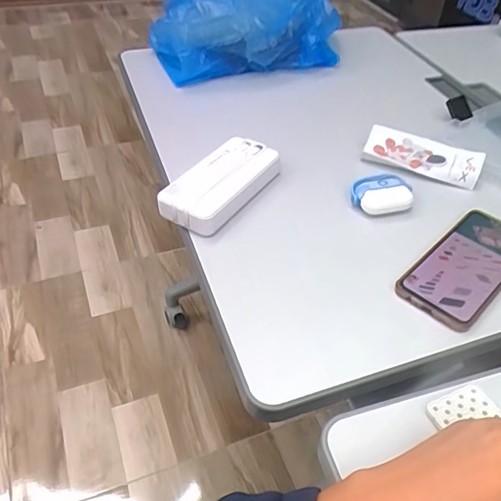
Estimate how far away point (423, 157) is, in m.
0.57
